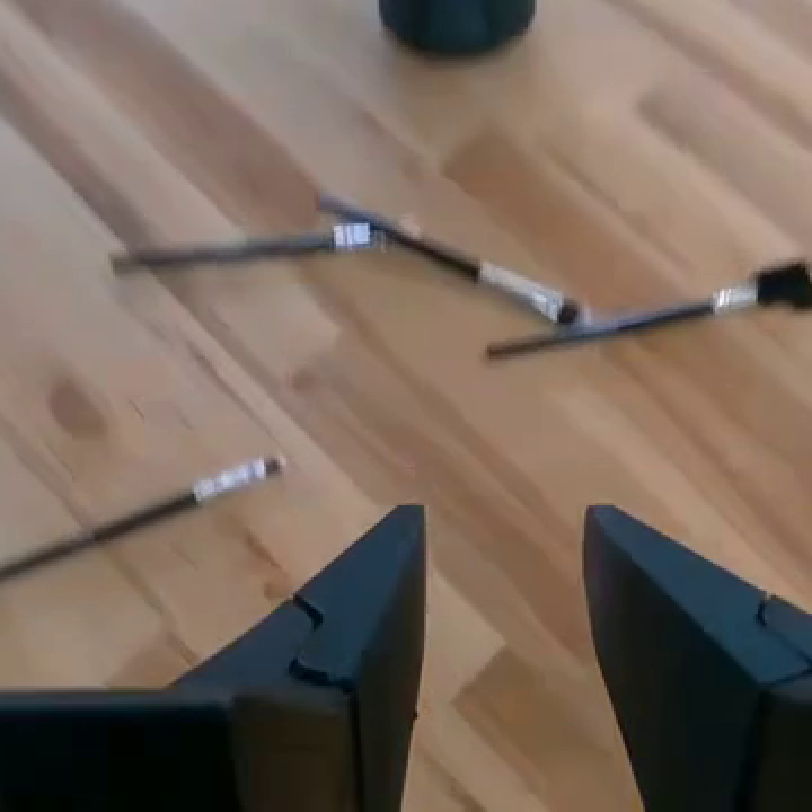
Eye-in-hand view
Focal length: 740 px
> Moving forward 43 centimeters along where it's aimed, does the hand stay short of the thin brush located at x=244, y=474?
Nope
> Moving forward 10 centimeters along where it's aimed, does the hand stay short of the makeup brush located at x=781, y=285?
Yep
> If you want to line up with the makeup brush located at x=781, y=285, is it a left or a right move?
Right
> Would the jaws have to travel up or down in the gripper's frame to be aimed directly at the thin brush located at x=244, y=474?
Down
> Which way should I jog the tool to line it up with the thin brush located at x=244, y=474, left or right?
Left
